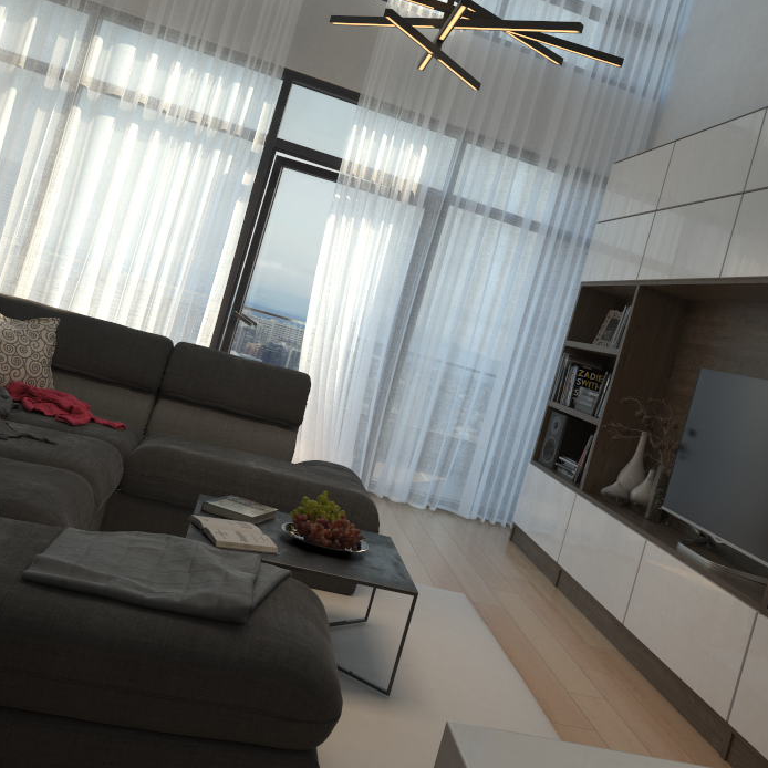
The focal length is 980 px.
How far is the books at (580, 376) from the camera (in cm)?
616.6
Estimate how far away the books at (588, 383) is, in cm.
590.8
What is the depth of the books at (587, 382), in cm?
597.2
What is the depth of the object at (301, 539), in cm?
323.9
